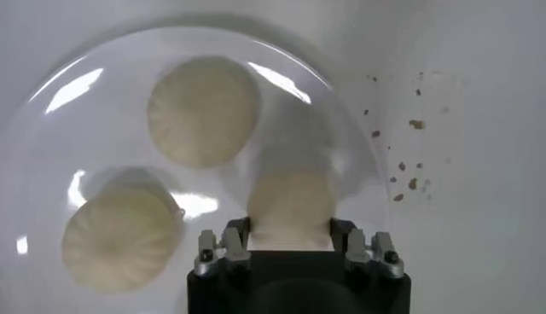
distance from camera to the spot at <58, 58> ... 230 millimeters.
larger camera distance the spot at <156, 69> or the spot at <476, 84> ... The spot at <476, 84>.
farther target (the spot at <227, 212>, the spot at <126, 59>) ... The spot at <227, 212>.
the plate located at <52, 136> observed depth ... 218 millimeters.
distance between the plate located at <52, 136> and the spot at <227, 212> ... 151 millimeters.
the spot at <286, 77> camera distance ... 228 millimeters.
